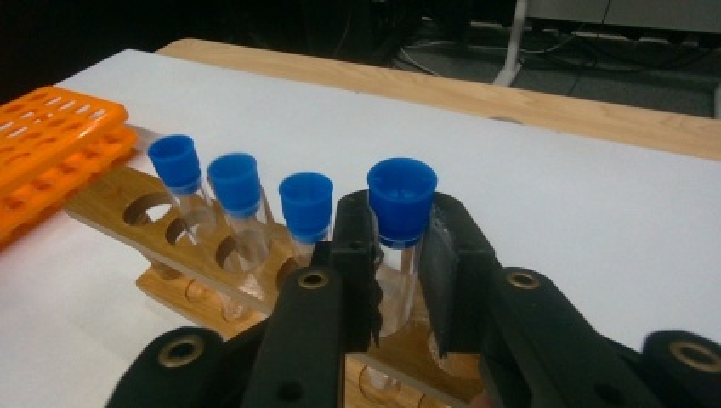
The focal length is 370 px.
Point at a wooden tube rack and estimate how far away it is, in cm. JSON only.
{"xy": [113, 206], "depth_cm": 17.5}
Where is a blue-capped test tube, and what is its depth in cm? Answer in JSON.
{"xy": [233, 177], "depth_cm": 12.1}
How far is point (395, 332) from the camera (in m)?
0.100
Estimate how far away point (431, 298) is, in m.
0.084
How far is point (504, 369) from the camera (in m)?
0.067
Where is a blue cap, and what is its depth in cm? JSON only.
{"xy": [306, 187], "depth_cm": 11.4}
